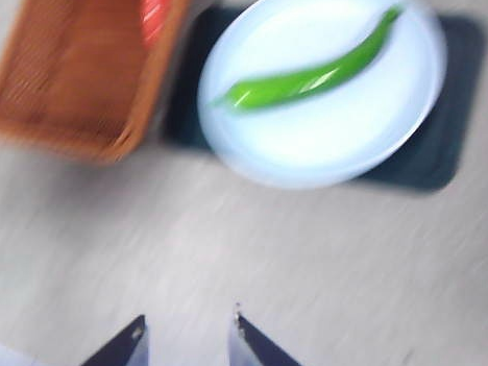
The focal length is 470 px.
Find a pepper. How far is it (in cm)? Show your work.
Position in the image: (311, 75)
Edges: (238, 108), (388, 35)
Size in the image = sqrt((388 - 238)^2 + (108 - 35)^2) = 167 px
Actual size: about 13.9 cm
Distance = focal length * actual size / size in the image = 470 * 13.9 / 167 = 39.1 cm
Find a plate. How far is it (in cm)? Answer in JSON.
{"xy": [317, 140], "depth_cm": 42.1}
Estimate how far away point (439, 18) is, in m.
0.406
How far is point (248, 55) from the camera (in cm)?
45.1
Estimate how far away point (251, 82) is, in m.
0.417
